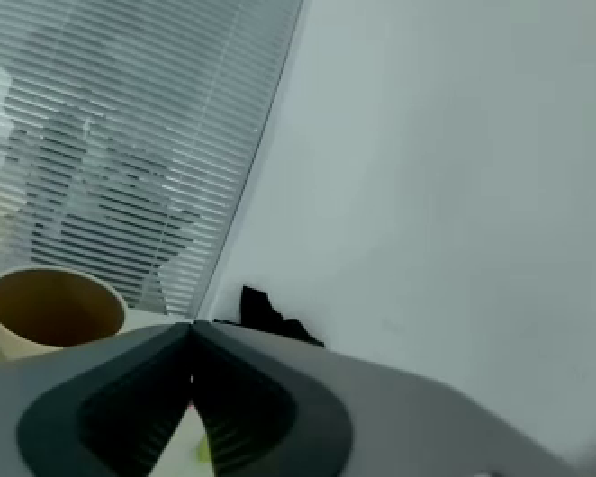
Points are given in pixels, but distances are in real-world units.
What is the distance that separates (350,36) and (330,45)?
0.328ft

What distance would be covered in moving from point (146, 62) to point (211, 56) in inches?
6.62

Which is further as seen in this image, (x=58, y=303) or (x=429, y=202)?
(x=429, y=202)

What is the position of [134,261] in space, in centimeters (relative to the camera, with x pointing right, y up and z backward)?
(-39.9, -7.3, -60.0)

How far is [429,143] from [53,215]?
36.13 inches

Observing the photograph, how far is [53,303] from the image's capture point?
287 millimetres

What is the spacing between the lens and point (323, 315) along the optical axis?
80.8 cm

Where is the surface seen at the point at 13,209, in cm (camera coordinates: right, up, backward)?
(-62.0, 3.6, -38.4)

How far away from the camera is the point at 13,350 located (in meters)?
0.155

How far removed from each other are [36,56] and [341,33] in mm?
866

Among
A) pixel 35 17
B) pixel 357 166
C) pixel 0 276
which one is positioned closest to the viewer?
pixel 0 276

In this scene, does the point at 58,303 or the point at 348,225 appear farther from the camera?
the point at 348,225

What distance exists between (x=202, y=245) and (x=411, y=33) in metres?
0.846

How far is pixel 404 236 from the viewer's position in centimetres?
69.0

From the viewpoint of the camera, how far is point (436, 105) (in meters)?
0.643

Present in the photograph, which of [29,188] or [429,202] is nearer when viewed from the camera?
[29,188]

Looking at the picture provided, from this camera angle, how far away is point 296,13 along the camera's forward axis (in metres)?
0.654

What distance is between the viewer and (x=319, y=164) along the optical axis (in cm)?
79.1

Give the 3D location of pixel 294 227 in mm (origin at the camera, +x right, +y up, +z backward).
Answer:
(-9, 30, -794)

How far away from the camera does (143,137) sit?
52.3cm

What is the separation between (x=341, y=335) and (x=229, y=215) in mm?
439

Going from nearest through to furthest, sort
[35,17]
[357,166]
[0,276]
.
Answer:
1. [0,276]
2. [35,17]
3. [357,166]

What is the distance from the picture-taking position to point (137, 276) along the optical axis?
24.24 inches
